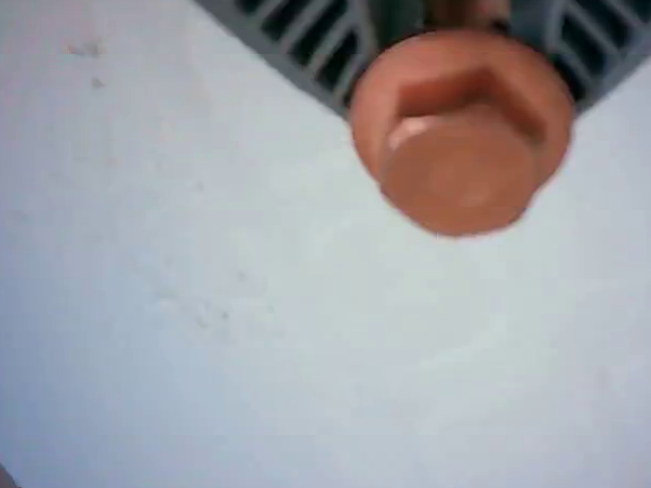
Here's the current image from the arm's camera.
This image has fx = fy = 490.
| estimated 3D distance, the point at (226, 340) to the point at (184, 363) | 0.03 m |
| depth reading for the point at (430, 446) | 0.29 m |
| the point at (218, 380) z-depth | 0.29 m |
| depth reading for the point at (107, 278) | 0.29 m |
